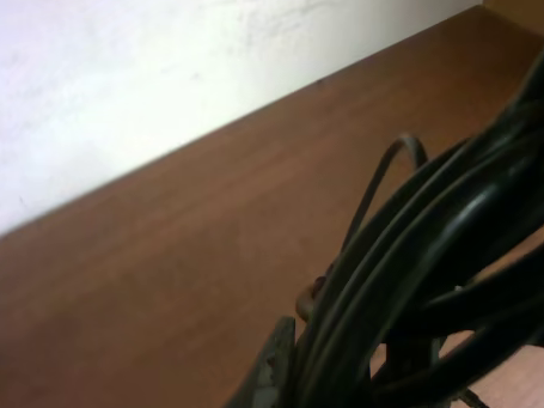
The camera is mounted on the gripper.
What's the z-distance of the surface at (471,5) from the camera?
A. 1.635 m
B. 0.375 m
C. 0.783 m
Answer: C
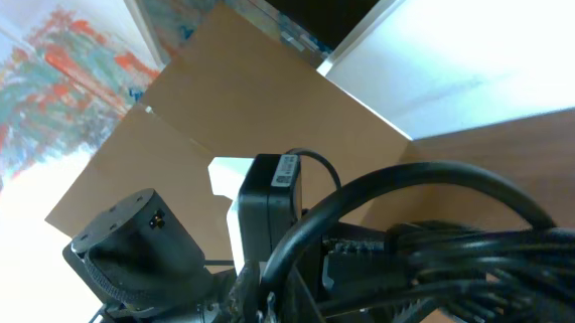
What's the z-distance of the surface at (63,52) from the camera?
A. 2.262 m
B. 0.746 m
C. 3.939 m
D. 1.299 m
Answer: A
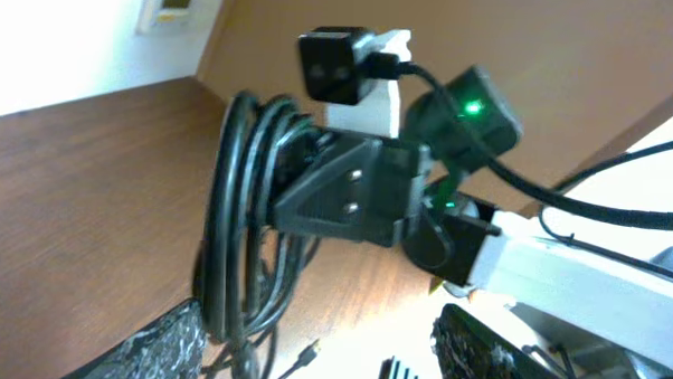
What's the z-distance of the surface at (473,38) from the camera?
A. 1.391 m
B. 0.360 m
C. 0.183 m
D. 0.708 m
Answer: D
